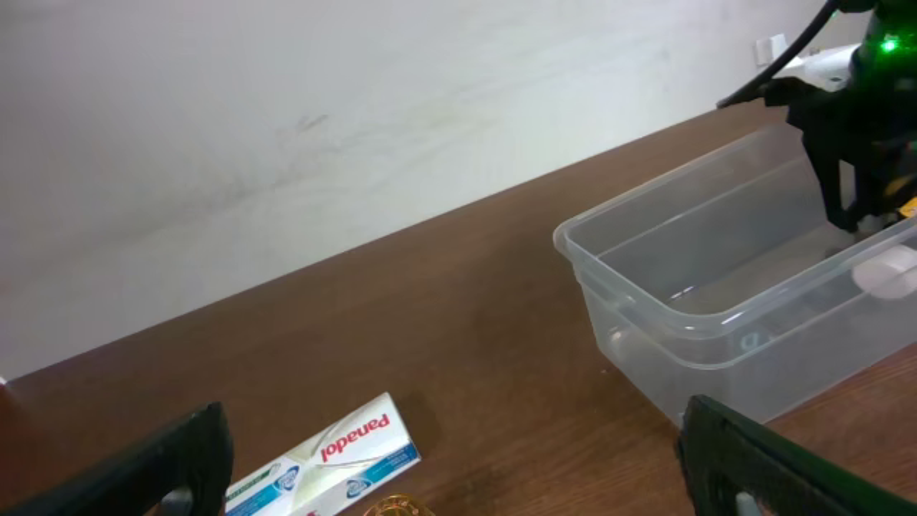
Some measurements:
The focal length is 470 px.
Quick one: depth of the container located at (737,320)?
approx. 0.193 m
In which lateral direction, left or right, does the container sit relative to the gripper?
right
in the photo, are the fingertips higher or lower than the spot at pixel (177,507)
higher
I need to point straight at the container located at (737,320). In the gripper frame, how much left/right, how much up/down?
0.116 m right; 0.035 m down
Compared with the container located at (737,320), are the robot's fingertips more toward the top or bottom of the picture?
bottom
